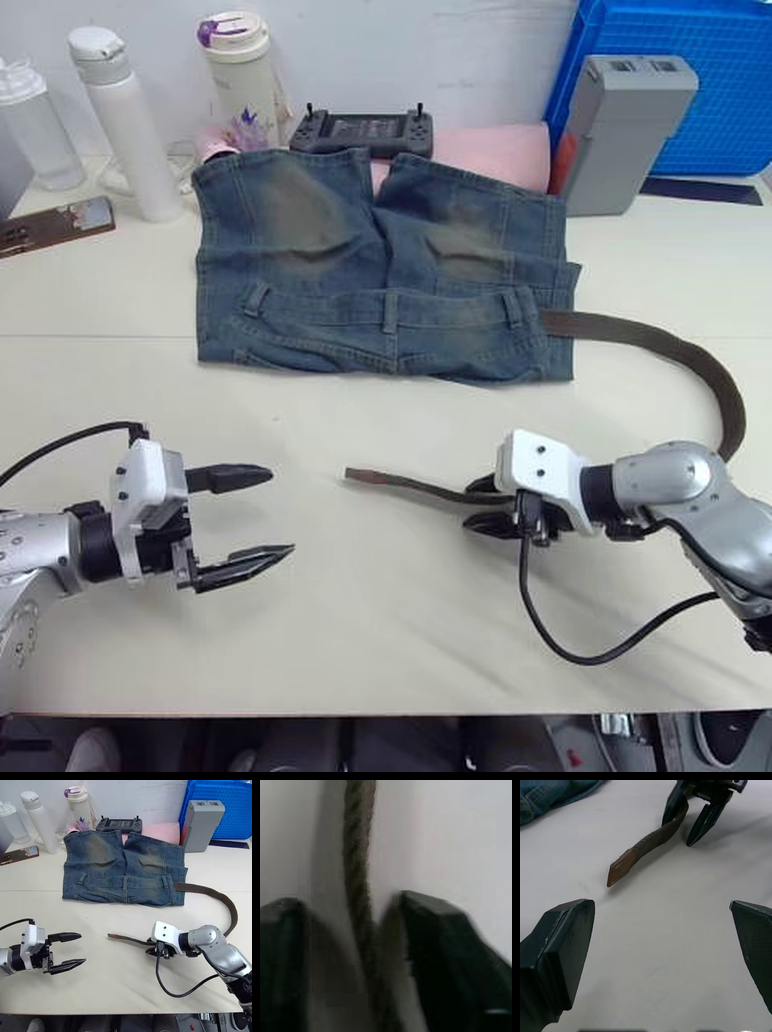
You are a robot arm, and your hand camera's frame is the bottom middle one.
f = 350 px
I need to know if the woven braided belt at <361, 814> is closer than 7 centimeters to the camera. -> No
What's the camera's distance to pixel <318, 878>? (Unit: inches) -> 3.8 inches
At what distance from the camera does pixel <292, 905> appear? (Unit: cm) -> 8.0 centimeters
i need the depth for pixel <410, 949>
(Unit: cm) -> 8.3 centimeters
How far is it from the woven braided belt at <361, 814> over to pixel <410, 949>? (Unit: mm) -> 37 millimeters
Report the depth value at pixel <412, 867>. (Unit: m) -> 0.103 meters
